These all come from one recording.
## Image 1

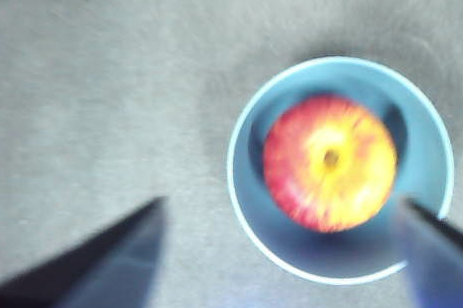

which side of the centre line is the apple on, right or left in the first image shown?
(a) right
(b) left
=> a
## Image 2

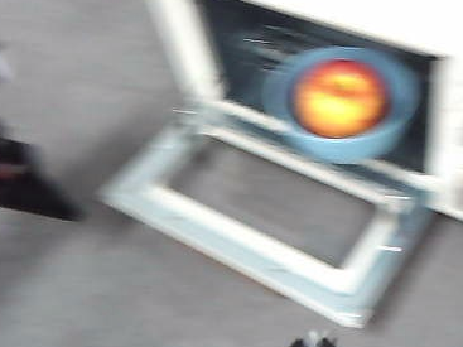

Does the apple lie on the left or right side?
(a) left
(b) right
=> b
